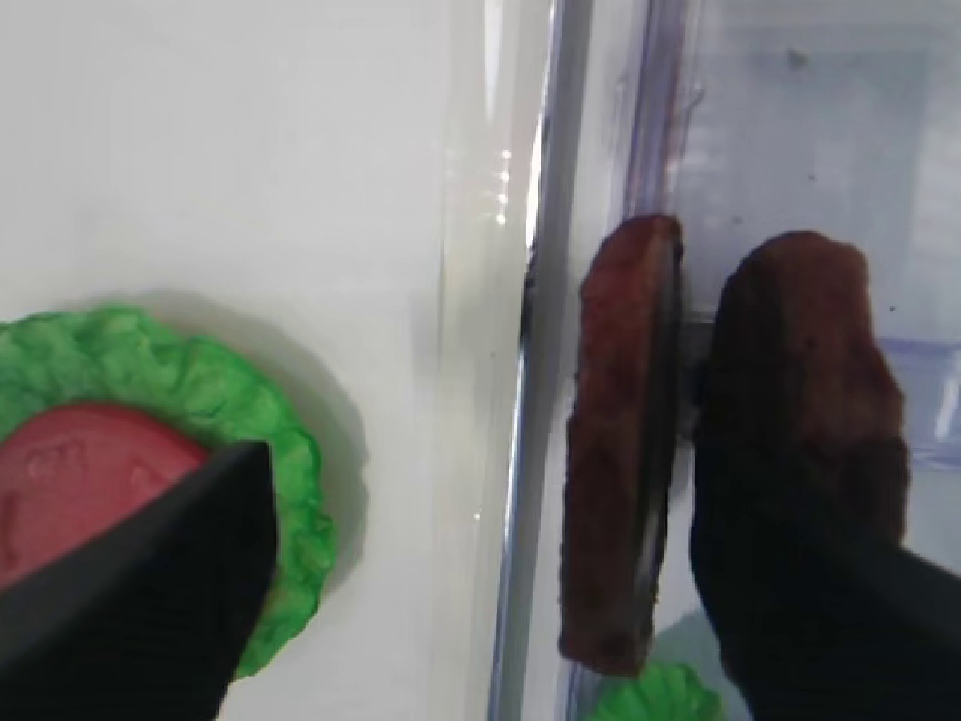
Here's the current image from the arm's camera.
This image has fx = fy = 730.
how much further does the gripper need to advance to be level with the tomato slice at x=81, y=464 6 cm from the fingertips.
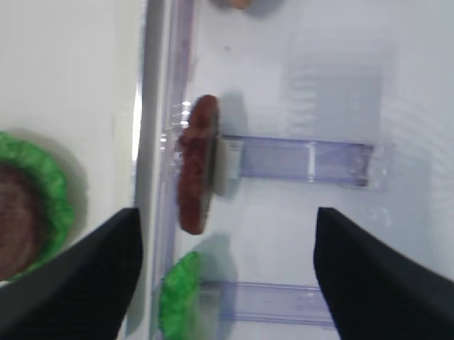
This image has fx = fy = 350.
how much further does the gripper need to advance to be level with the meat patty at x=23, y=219 11 cm from the fingertips.
